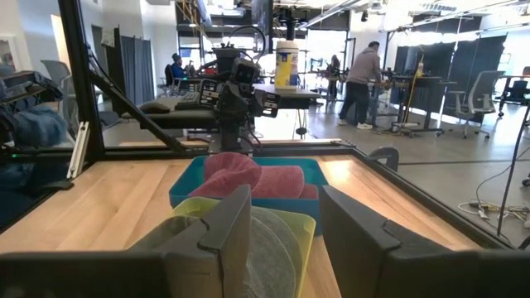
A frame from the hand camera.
Question: What vertical jog, in the gripper's frame, puts the fingertips in line with the yellow bin seen at (x=195, y=206)?
Answer: Just 15.0 centimeters down.

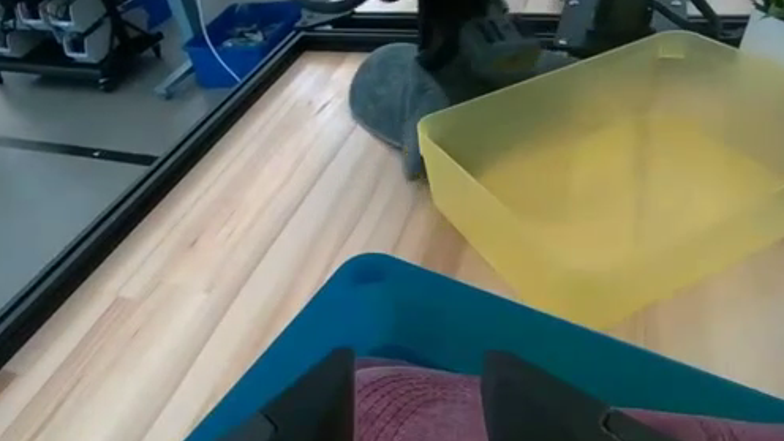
Question: What vertical jog, in the gripper's frame, puts the fingertips in line with the yellow bin seen at (x=628, y=169)?
Answer: Just 0.2 centimeters up.

